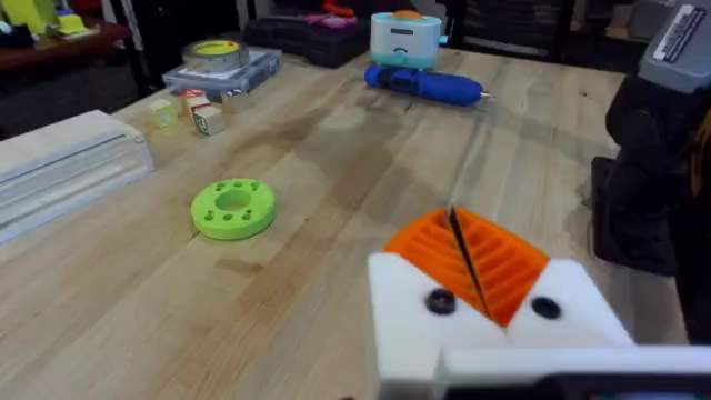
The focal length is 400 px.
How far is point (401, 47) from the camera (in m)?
0.770
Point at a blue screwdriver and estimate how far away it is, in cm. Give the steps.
Position in the image: (452, 89)
Edge pixels: (366, 70), (490, 97)
Size in pixels = sqrt((490 - 366)^2 + (97 - 70)^2) = 127 px
Real size: about 22.2 cm
Depth = focal length * real size / size in pixels = 400 * 22.2 / 127 = 69.9 cm
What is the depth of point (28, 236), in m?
0.418
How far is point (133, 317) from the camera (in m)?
0.341
